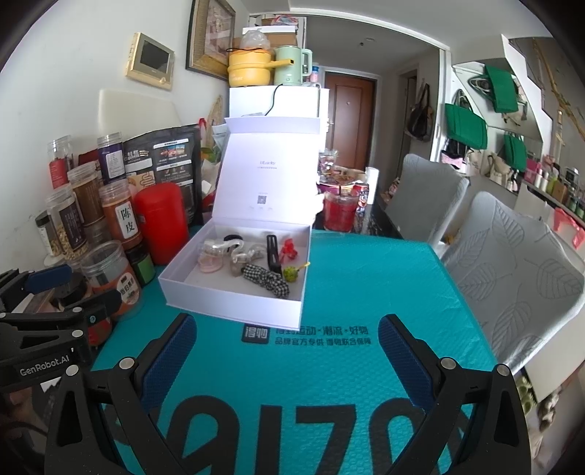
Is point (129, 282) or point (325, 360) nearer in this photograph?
point (325, 360)

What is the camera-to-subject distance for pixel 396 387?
0.222 m

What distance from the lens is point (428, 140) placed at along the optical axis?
5.297 feet

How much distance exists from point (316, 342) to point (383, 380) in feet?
0.351

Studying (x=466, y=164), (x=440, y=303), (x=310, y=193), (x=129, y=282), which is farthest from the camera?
(x=466, y=164)

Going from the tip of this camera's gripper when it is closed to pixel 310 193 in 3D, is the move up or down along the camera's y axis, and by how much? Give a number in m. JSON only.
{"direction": "up", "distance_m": 0.154}

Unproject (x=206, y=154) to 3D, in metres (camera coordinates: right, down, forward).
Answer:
(-0.273, -0.317, 0.672)

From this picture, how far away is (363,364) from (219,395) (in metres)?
0.186

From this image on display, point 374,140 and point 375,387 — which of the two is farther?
point 374,140

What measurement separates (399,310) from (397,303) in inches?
0.64

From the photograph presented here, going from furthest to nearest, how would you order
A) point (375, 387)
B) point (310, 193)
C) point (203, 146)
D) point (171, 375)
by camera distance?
1. point (203, 146)
2. point (310, 193)
3. point (375, 387)
4. point (171, 375)

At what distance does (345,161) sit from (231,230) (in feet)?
12.286

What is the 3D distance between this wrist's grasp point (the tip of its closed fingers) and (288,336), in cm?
18.8

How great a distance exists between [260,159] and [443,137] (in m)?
1.829

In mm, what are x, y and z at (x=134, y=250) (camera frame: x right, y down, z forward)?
(-267, 2, 328)

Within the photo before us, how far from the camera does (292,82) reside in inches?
35.54

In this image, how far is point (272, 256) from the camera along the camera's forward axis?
1.369 ft

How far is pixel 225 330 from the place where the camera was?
30.0cm

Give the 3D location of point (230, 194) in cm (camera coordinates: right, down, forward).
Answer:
(-12.6, -12.1, 47.8)

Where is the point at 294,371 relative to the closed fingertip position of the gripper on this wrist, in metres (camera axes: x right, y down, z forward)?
(0.007, 0.114, 0.122)

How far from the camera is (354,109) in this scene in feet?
10.519

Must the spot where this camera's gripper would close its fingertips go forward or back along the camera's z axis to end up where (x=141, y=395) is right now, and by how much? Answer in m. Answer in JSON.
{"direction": "back", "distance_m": 0.077}

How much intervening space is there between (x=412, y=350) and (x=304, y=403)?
0.644ft

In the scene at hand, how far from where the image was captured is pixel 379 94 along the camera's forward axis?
9.296ft

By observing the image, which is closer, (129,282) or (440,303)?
(129,282)

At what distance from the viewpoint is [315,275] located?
0.412 meters

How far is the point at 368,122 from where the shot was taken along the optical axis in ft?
10.752
